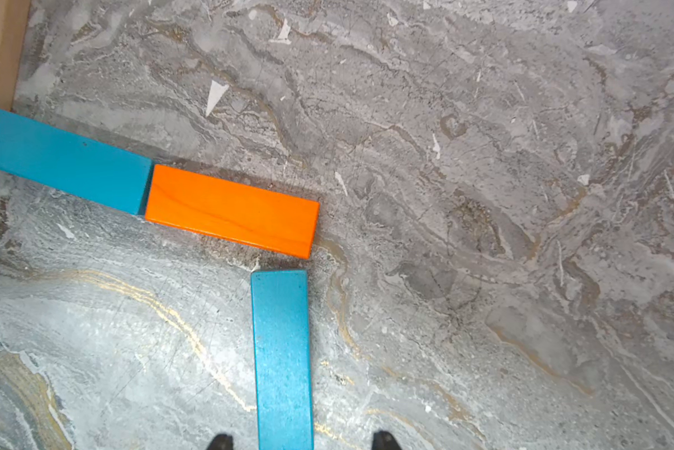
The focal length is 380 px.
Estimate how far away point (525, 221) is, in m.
0.207
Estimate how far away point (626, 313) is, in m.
0.204
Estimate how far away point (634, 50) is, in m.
0.204
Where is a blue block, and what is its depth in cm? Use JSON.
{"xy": [31, 149], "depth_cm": 20.5}
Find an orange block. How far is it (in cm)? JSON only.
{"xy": [199, 202], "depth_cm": 20.2}
